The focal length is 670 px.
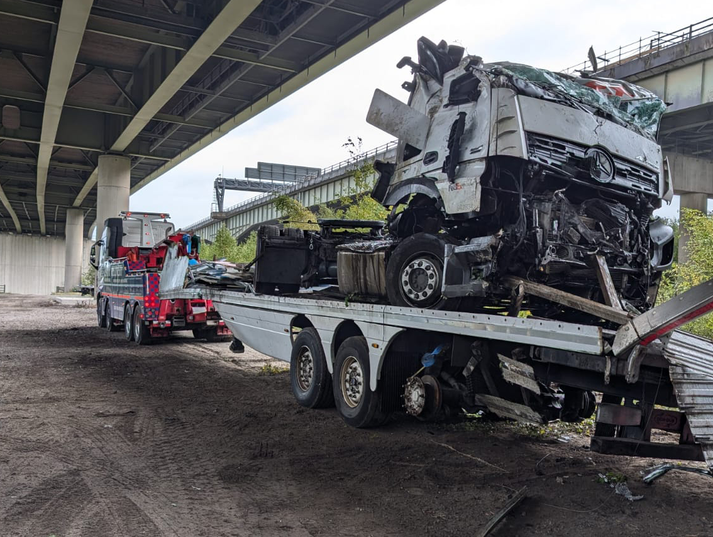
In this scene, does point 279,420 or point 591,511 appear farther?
point 279,420

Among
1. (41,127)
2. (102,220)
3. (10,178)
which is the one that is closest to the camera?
(41,127)

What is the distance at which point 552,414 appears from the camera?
5928mm

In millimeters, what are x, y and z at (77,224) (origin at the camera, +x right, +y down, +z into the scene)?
(-23831, -3743, 58713)

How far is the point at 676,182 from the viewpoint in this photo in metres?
22.5

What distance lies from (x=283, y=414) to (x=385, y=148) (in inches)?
782

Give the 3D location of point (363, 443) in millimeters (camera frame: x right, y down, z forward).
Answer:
(77, 1827, 6957)

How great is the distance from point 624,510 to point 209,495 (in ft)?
10.6

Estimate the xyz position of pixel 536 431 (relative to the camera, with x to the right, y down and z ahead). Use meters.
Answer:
(2.06, 1.85, 7.54)

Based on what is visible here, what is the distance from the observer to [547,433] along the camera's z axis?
748 centimetres

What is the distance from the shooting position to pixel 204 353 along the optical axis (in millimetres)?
15284

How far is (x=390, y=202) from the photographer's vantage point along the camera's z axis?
7.87 meters

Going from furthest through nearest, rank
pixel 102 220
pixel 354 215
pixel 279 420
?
pixel 102 220, pixel 354 215, pixel 279 420

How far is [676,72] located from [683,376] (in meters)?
18.1

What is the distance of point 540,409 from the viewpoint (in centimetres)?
579

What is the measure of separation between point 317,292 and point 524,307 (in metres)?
3.74

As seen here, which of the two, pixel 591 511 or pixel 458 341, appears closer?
pixel 591 511

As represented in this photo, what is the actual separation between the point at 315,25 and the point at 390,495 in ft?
47.7

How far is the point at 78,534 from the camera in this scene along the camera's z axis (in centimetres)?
447

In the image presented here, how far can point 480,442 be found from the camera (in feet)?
22.9

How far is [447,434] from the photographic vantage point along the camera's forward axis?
24.0 ft

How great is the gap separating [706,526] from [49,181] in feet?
153

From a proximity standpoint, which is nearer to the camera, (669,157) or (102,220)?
(669,157)
